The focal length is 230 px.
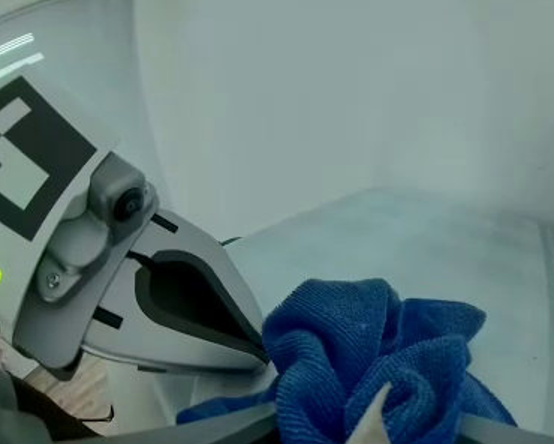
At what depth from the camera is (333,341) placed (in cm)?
8.6

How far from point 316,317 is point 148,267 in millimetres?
99

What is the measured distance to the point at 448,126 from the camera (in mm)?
389

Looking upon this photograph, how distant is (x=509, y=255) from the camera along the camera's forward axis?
0.18m

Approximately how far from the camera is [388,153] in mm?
537

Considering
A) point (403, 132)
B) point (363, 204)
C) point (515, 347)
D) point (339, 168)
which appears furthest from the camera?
point (339, 168)

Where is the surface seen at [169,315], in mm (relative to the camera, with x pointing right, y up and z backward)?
(-60, -47, -117)

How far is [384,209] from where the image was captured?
1.225 ft

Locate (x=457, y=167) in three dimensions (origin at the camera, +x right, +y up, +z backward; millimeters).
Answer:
(366, 141, -391)

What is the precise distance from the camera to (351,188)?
0.66m

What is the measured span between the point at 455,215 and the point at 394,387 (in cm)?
37.1

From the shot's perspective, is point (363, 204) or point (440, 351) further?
point (363, 204)

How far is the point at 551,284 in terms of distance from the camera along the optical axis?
0.12 m

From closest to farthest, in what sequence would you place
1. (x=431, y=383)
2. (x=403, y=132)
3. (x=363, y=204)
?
1. (x=431, y=383)
2. (x=363, y=204)
3. (x=403, y=132)

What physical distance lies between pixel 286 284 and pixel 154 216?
14.1cm

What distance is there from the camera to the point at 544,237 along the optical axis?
0.20m

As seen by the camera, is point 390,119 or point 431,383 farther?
point 390,119

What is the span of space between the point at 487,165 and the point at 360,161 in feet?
1.10

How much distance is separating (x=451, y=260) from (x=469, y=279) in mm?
39

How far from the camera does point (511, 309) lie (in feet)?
0.40

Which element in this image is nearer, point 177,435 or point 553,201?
point 177,435

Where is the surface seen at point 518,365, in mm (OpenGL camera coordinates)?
(169, -94, -78)
